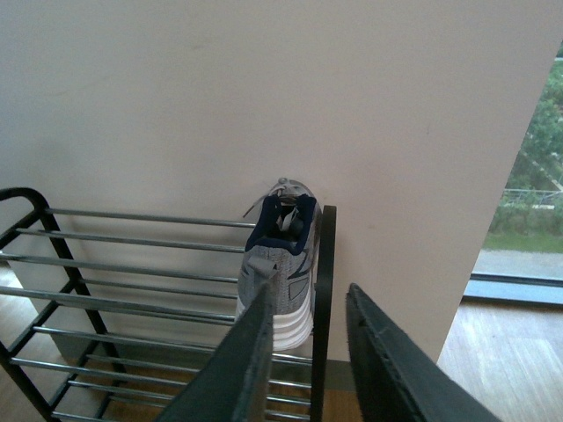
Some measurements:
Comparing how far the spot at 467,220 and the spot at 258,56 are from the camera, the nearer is the spot at 258,56.
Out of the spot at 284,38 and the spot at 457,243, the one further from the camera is the spot at 457,243.
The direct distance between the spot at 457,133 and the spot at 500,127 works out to 5.3 cm.
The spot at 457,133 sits 47.1 cm from the camera.
